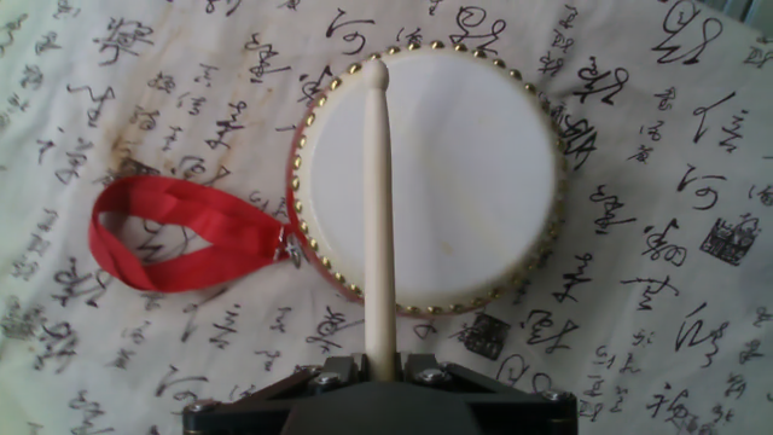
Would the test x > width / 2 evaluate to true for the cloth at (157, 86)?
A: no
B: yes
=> A: no
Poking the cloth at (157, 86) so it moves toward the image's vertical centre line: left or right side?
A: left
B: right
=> A: left
